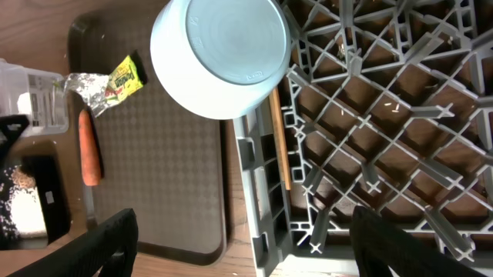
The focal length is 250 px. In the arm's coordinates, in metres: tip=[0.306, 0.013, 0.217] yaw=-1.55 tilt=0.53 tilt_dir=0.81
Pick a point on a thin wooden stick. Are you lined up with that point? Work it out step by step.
Thin wooden stick: at (281, 150)
Going straight down, the gripper lands at: (316, 155)
Offset right in the picture: about -0.036 m
Offset up in the picture: about 0.008 m
Picture right, in the arm's axes = (cos(yaw), sin(yaw)) = (cos(-1.55), sin(-1.55)) = (0.021, -1.000)
Picture up, in the arm's axes = (-sin(yaw), cos(yaw)) = (1.000, 0.021)
Move = offset right * picture right + offset up * picture up = -0.036 * (0.021, -1.000) + 0.008 * (1.000, 0.021) = (0.007, 0.036) m
Target = tip + move = (0.306, 0.013) + (0.007, 0.036) = (0.313, 0.049) m
Distance to move = sqrt(0.007^2 + 0.036^2) = 0.037 m
Lined up (within 0.02 m)? 0.037 >= 0.02, so no
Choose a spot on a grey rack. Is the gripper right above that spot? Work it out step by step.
Grey rack: at (286, 233)
Going straight down, the gripper lands at: (316, 155)
Offset right in the picture: about -0.030 m
Offset up in the picture: about -0.095 m
Picture right, in the arm's axes = (cos(yaw), sin(yaw)) = (cos(-1.55), sin(-1.55)) = (0.021, -1.000)
Picture up, in the arm's axes = (-sin(yaw), cos(yaw)) = (1.000, 0.021)
Move = offset right * picture right + offset up * picture up = -0.030 * (0.021, -1.000) + (-0.095) * (1.000, 0.021) = (-0.096, 0.028) m
Target = tip + move = (0.306, 0.013) + (-0.096, 0.028) = (0.210, 0.041) m
Distance to move = sqrt((-0.096)^2 + 0.028^2) = 0.100 m
Lined up (within 0.02 m)? 0.100 >= 0.02, so no
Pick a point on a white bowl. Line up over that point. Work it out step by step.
White bowl: at (221, 39)
Going straight down, the gripper lands at: (316, 155)
Offset right in the picture: about -0.051 m
Offset up in the picture: about 0.100 m
Picture right, in the arm's axes = (cos(yaw), sin(yaw)) = (cos(-1.55), sin(-1.55)) = (0.021, -1.000)
Picture up, in the arm's axes = (-sin(yaw), cos(yaw)) = (1.000, 0.021)
Move = offset right * picture right + offset up * picture up = -0.051 * (0.021, -1.000) + 0.100 * (1.000, 0.021) = (0.099, 0.053) m
Target = tip + move = (0.306, 0.013) + (0.099, 0.053) = (0.405, 0.066) m
Distance to move = sqrt(0.099^2 + 0.053^2) = 0.112 m
Already lined up (within 0.02 m)? 0.112 >= 0.02, so no
